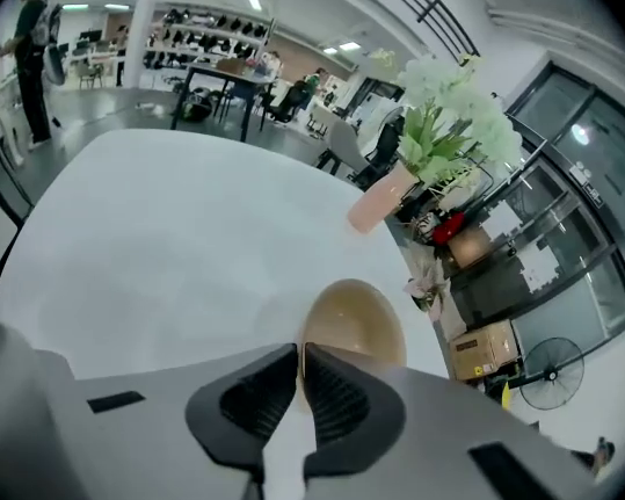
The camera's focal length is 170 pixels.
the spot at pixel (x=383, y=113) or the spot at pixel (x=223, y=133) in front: spot at pixel (x=223, y=133)
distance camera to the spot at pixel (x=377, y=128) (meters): 4.33
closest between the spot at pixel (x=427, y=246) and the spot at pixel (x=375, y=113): spot at pixel (x=427, y=246)
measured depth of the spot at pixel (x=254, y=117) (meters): 3.01
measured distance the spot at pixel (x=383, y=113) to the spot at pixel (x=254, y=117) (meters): 3.63
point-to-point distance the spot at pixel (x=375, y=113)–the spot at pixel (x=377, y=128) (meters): 0.71
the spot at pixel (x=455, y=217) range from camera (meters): 2.68
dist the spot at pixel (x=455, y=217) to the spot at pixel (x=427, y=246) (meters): 0.90
